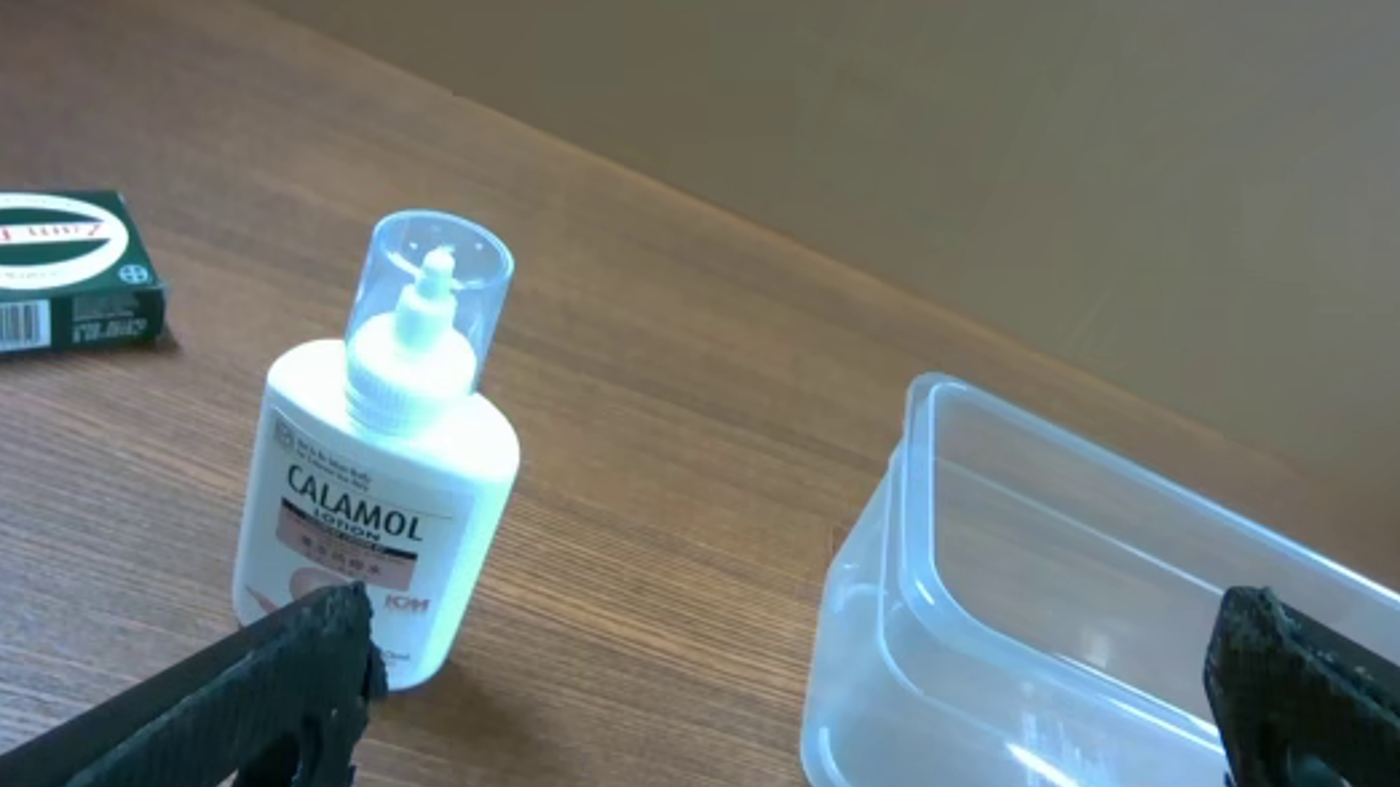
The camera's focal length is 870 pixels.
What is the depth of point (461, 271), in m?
0.193
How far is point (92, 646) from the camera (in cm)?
22.0
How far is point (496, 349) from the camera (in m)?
0.388
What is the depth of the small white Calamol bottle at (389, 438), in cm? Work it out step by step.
Actual span ≈ 5.8 cm
Edge pixels: (267, 393), (510, 484)
Span in pixels = √((510 − 267)² + (484 − 393)²) = 259 px
Distance = focal length × actual span ÷ span in pixels = 870 × 5.8 ÷ 259 = 19.5 cm
